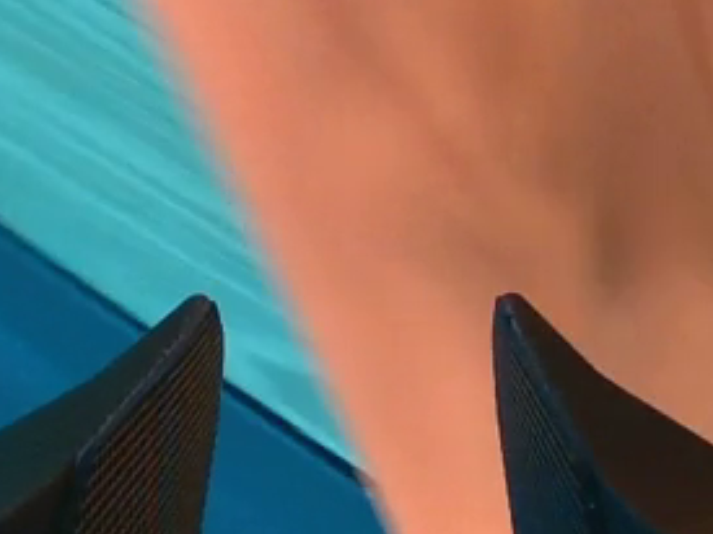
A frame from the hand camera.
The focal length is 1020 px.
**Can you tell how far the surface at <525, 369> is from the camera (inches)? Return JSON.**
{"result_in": 4.5}

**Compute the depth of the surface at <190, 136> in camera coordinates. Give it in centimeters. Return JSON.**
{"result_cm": 21.5}

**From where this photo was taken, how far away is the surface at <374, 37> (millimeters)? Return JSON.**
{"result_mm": 175}

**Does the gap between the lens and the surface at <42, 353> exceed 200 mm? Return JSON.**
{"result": true}

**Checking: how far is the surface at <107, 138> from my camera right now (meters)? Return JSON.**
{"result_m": 0.230}

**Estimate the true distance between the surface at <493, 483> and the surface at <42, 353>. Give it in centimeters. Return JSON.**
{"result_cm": 14.8}

